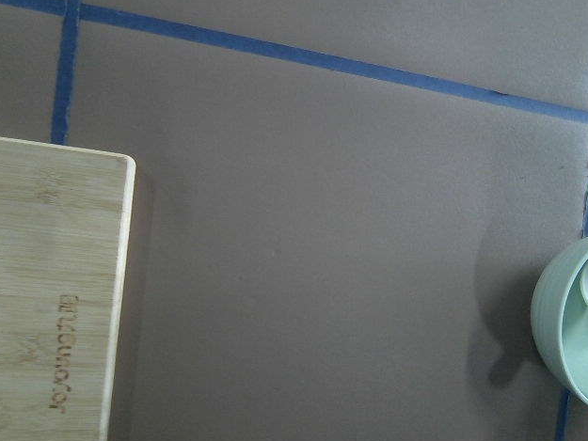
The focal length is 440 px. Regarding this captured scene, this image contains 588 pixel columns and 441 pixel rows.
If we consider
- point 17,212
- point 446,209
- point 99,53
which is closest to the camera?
point 17,212

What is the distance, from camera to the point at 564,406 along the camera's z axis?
1.173ft

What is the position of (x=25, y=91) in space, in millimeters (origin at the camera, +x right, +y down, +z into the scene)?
(-161, -77, 263)

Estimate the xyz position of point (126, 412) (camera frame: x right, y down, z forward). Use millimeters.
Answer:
(-107, 123, 279)

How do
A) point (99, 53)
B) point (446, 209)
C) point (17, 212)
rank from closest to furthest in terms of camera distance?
point (17, 212) → point (99, 53) → point (446, 209)

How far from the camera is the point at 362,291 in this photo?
31.5 centimetres

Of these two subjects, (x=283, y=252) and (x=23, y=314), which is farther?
(x=283, y=252)

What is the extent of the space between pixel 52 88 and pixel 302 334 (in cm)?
22.4

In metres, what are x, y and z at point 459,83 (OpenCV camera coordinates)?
(0.124, -0.103, 0.328)

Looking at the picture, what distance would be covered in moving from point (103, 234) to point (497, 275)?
0.28 metres

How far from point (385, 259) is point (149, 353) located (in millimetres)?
173

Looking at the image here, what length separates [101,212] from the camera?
258 millimetres

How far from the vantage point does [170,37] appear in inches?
11.04

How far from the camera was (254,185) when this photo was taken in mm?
295

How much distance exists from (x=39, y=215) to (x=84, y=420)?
0.406 ft

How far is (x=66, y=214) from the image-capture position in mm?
254

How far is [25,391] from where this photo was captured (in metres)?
0.25

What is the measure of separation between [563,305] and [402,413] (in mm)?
136

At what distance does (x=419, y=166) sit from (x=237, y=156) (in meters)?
0.13

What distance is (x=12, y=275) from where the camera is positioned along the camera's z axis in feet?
0.81

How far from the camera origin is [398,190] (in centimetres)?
31.9

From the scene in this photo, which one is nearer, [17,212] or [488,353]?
[17,212]

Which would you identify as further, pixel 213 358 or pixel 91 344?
pixel 213 358
